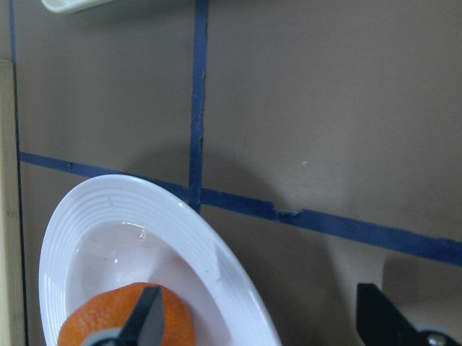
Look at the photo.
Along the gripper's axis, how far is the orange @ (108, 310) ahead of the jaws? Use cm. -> 2.0 cm
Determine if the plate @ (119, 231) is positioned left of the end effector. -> Yep
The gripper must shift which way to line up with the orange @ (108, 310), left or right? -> Left
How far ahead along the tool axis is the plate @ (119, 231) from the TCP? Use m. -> 0.055 m
